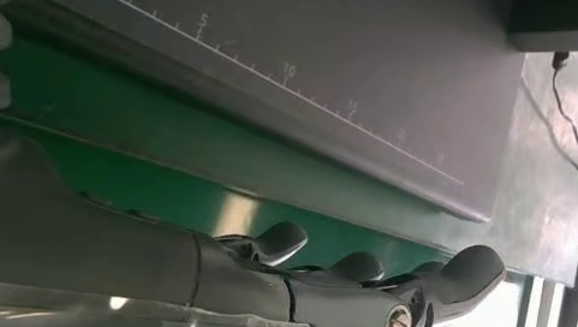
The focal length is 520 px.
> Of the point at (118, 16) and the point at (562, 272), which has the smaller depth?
The point at (118, 16) is nearer.
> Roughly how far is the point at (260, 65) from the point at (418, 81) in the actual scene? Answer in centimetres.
12.8 cm
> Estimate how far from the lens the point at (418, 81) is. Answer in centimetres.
Estimated at 32.1 cm.
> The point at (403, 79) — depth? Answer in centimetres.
30.9 cm.
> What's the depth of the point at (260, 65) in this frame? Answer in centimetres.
It's 23.7 cm away.
